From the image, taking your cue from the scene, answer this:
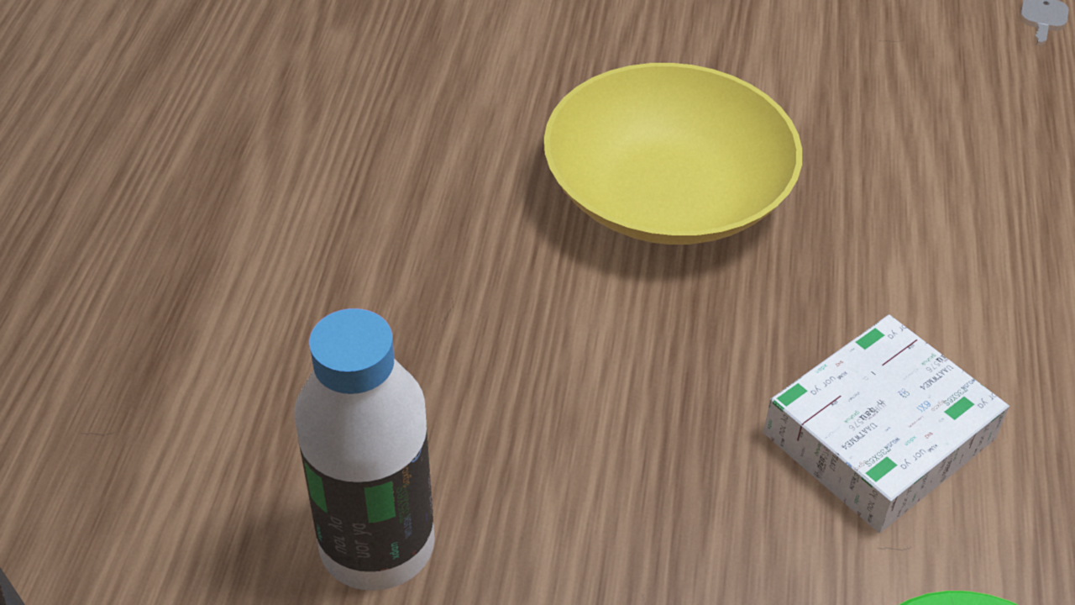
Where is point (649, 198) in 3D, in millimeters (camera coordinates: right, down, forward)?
(60, -55, 755)

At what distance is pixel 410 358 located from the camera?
68.4 centimetres

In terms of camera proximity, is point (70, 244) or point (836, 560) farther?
point (70, 244)

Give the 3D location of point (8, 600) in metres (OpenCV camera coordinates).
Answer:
(-0.167, 0.094, 0.448)

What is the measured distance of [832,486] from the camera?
2.072ft

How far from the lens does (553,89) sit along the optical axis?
821mm

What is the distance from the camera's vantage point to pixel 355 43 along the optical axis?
84.7 cm

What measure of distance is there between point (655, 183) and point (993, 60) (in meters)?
0.238

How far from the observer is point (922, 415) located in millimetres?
632

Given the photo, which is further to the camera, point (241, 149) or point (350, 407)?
point (241, 149)

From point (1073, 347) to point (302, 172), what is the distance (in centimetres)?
40.8

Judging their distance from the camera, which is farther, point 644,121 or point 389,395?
point 644,121

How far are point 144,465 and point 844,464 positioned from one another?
1.020 ft

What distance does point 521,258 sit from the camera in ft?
2.395

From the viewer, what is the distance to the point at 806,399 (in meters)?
0.637

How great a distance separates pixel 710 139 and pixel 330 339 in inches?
13.08

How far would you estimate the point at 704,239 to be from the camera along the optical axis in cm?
70.2

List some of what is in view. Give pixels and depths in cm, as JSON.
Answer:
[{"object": "bowl", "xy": [673, 152], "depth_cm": 78.0}, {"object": "key", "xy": [1044, 17], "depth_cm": 86.8}]
